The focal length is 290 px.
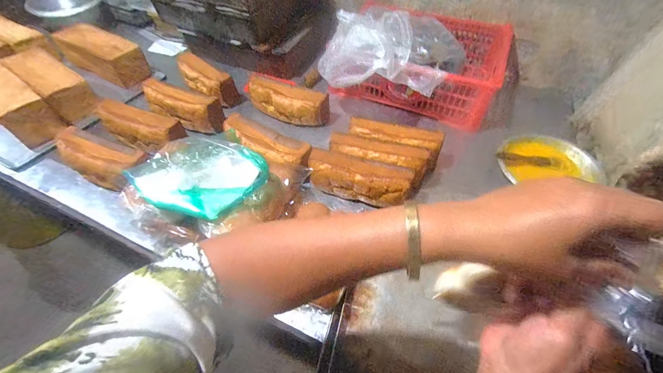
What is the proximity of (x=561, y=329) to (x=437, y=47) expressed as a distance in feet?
2.204

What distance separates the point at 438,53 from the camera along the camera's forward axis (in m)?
0.703

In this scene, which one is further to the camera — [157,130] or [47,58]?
[47,58]

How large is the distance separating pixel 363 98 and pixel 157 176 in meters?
0.564

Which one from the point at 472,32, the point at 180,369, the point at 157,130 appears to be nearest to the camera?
the point at 180,369

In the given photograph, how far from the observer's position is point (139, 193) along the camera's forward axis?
523 mm

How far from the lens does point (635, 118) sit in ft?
1.759

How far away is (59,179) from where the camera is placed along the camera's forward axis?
678 mm

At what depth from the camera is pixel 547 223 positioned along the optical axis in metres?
0.181

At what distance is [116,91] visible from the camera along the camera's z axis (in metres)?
0.923

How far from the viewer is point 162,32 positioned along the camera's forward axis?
41.85 inches

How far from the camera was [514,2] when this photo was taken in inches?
30.69

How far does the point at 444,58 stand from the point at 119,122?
2.730ft

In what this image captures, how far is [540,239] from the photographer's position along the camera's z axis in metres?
0.183

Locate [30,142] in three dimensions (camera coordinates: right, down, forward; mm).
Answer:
(-743, -110, 730)

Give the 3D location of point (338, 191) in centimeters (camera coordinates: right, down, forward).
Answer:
(1.6, 1.0, 62.3)

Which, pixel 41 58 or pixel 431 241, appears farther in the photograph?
pixel 41 58

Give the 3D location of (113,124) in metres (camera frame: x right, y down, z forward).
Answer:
(-0.549, -0.156, 0.742)

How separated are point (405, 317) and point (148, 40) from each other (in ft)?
4.104

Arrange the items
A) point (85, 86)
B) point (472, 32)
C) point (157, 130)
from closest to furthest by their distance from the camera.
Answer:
point (157, 130) → point (85, 86) → point (472, 32)

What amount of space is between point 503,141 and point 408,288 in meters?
0.467

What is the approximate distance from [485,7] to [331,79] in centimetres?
50.6

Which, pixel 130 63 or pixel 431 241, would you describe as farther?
pixel 130 63
